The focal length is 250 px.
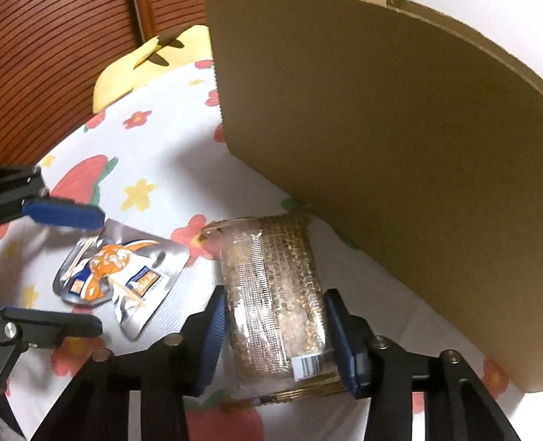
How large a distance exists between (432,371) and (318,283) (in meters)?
0.062

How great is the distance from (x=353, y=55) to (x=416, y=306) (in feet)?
0.418

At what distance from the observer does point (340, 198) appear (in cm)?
12.0

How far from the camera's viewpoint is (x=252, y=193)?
0.162m

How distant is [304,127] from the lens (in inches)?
4.14

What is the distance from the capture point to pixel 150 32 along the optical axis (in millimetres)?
488

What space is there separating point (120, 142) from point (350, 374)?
0.250 meters

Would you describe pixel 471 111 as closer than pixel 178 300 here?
Yes

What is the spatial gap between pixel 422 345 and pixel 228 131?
0.179 metres

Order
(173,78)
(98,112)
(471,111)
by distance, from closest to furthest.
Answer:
(471,111)
(173,78)
(98,112)

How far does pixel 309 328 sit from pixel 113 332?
0.108 meters

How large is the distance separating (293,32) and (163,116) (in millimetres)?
190

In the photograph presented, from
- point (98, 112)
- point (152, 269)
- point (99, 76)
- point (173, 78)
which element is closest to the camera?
point (152, 269)

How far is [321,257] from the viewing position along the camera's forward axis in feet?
0.449

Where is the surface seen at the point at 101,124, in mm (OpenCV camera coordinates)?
(-195, -111, 223)

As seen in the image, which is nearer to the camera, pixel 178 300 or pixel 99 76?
pixel 178 300

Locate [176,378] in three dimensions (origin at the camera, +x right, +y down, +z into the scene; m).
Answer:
(-0.028, 0.046, 0.059)

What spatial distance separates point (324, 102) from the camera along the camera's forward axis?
8.7 centimetres

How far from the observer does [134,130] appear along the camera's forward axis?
0.688 feet

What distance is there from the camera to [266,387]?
0.080 m

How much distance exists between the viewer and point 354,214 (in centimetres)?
12.0

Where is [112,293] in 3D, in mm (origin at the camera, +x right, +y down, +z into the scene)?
(-94, 42, 123)

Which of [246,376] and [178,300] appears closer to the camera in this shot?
[246,376]
